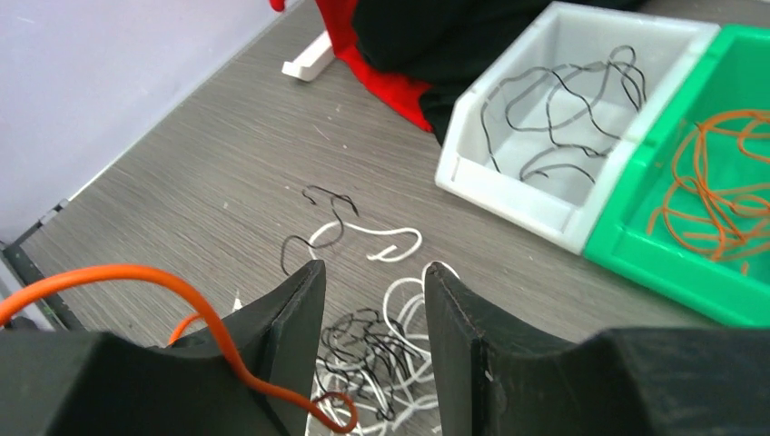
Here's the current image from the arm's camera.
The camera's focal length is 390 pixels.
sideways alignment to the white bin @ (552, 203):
Right: 12 cm
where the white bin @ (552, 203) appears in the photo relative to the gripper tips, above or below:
Above
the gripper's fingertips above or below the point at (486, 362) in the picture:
Above
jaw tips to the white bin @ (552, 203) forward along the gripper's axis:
9 cm
